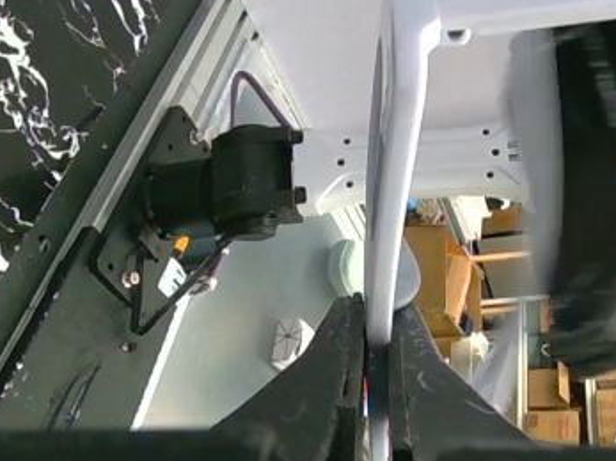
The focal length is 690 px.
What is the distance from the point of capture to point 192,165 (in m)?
0.60

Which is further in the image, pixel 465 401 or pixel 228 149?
pixel 228 149

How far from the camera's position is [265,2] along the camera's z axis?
826 millimetres

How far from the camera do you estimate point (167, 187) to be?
0.60 m

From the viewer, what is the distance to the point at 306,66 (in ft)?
2.92

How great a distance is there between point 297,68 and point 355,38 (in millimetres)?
93

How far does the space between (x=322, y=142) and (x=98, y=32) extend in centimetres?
21.7

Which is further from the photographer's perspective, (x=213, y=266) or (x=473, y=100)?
(x=473, y=100)

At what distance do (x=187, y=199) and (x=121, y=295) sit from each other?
9.3 cm

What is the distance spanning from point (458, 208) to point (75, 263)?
42.89 inches

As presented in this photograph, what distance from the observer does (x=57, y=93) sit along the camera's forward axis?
0.55 meters

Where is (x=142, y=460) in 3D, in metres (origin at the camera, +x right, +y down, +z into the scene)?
(-0.009, 0.013, 0.040)

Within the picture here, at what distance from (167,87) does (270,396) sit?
620 millimetres

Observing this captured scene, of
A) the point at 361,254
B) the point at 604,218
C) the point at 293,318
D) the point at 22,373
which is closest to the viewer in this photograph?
the point at 604,218

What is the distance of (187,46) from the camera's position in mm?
722

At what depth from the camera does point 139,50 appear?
64.8cm

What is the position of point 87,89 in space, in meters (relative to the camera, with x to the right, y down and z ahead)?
(-0.177, -0.115, 0.580)

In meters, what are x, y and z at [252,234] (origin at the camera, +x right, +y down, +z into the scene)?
(-0.043, 0.003, 0.561)

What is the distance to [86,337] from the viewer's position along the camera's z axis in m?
0.54

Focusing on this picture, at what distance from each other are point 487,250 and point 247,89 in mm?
4007

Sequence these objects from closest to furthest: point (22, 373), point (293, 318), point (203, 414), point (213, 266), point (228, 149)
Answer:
point (203, 414), point (22, 373), point (228, 149), point (213, 266), point (293, 318)

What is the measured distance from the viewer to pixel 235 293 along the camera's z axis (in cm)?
73.3

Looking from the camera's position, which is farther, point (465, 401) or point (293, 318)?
point (293, 318)
